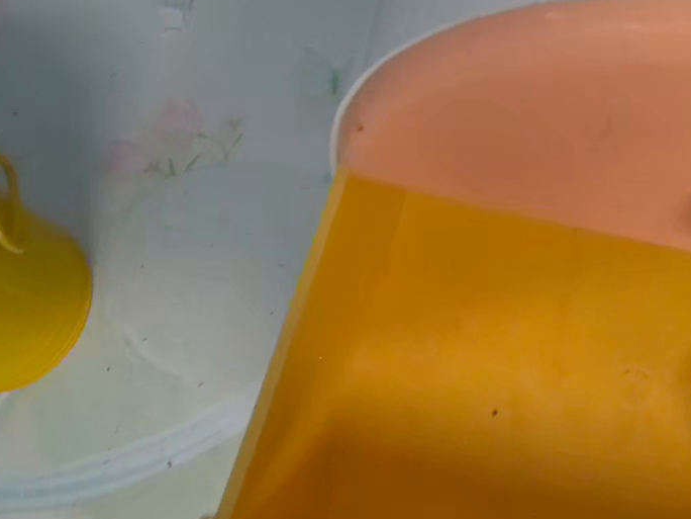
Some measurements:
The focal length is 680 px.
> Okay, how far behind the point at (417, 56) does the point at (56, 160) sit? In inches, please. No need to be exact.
11
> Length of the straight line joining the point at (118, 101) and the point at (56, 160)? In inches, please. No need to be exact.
2
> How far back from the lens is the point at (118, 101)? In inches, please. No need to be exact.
17
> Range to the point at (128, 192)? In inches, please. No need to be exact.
16
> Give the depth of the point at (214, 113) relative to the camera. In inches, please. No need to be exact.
17
